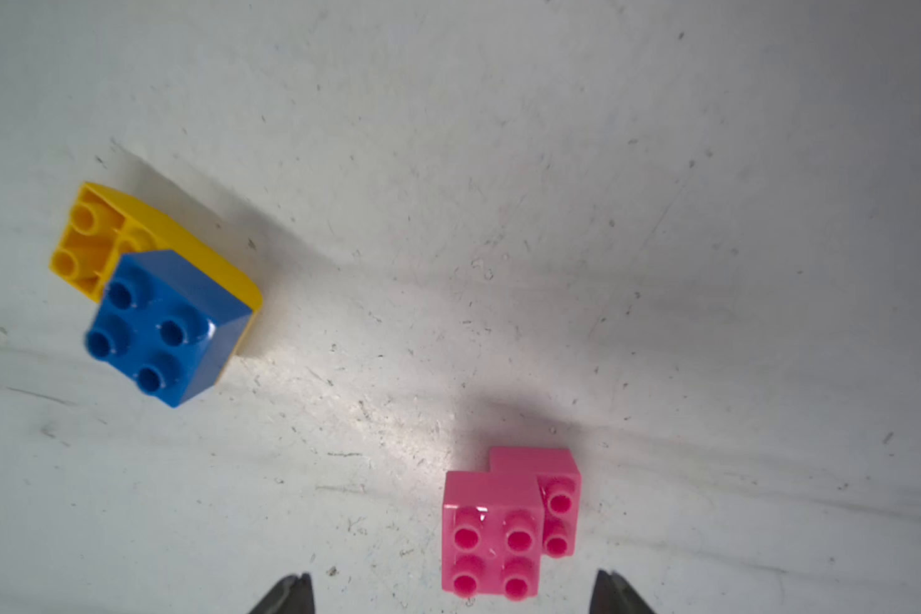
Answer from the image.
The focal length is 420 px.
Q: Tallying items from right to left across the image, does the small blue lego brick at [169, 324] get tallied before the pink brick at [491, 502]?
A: No.
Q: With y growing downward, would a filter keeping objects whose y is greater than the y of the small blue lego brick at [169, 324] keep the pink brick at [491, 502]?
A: Yes.
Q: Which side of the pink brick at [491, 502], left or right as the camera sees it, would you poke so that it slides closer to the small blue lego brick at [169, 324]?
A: Right.
